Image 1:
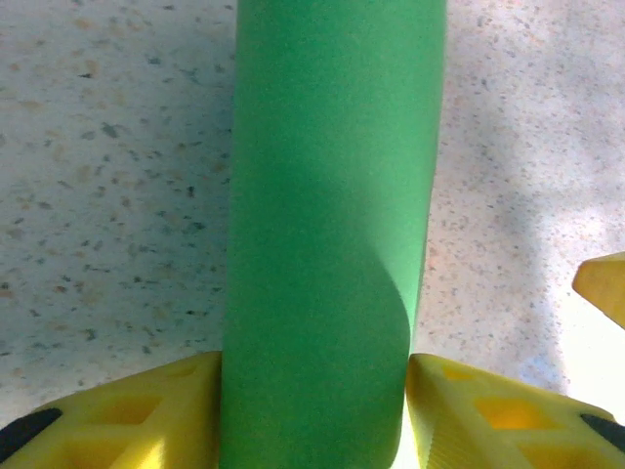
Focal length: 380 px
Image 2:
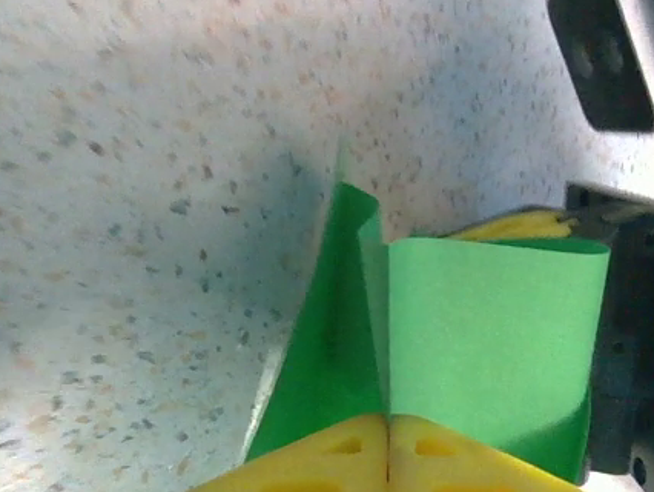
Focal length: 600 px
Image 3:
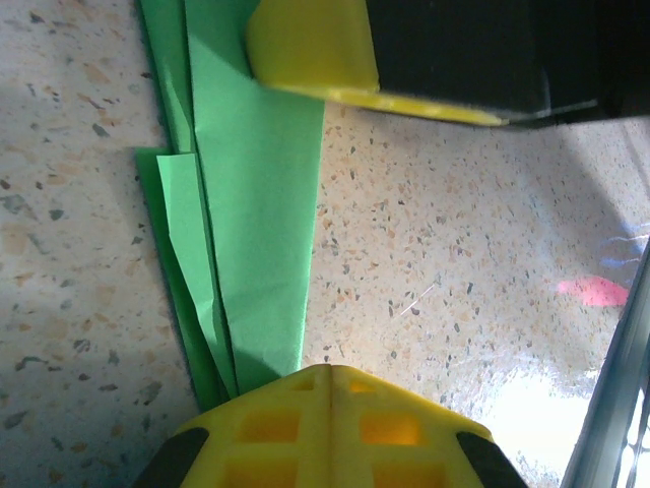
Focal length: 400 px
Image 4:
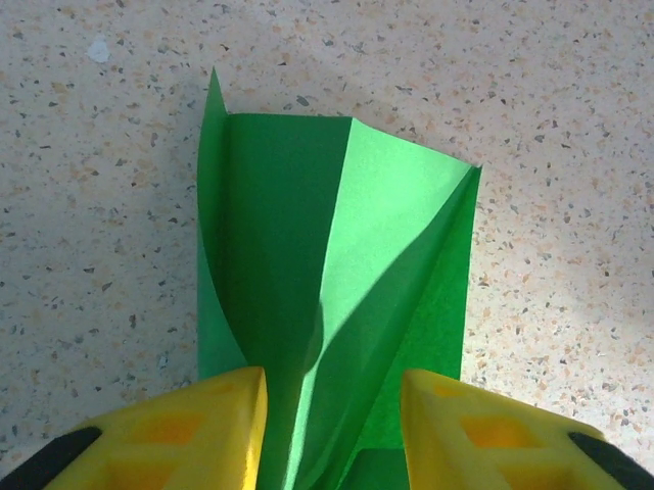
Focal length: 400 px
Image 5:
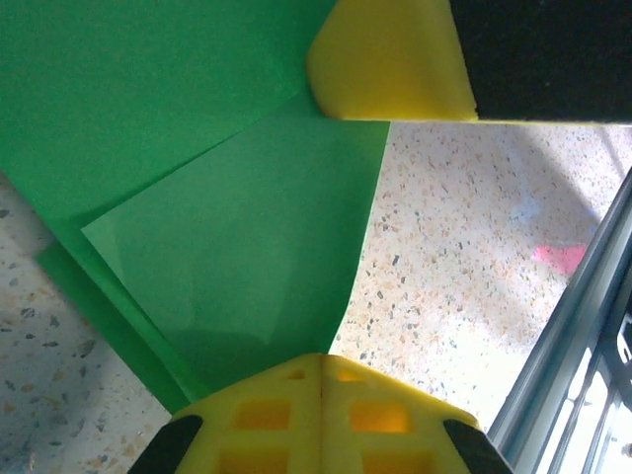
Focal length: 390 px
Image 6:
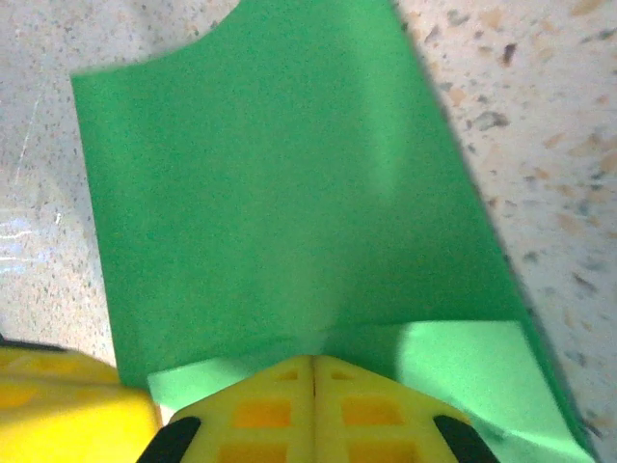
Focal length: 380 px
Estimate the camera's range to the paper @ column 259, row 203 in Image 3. Approx. 9.6 cm.
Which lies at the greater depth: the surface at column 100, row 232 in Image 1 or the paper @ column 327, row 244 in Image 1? The surface at column 100, row 232 in Image 1.
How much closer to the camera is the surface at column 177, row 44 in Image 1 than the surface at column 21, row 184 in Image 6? 12.9 cm.
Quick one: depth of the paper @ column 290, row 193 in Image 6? Approx. 9.9 cm.
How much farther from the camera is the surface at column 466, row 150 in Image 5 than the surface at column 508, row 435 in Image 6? 14.0 cm.
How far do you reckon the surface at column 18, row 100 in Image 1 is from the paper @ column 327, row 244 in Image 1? Approx. 9.5 cm.
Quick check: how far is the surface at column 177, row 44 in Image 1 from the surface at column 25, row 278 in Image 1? Approx. 8.3 cm.
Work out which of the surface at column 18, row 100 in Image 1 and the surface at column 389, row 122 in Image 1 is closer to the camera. The surface at column 389, row 122 in Image 1.
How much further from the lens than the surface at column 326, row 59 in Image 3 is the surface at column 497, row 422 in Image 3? Approx. 6.2 cm.
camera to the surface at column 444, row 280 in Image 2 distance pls Approx. 9.4 cm.
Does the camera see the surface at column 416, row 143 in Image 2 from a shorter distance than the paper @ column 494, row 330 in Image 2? No.
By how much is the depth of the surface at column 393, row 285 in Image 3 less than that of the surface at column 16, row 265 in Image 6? 15.2 cm.
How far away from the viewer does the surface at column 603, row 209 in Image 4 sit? Approx. 16.2 cm.
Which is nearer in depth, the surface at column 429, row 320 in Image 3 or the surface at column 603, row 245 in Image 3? The surface at column 429, row 320 in Image 3.
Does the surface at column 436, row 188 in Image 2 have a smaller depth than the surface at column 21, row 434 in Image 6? No.
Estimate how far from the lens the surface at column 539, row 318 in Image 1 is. Approx. 25.4 cm.
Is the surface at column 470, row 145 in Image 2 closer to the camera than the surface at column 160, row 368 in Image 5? No.
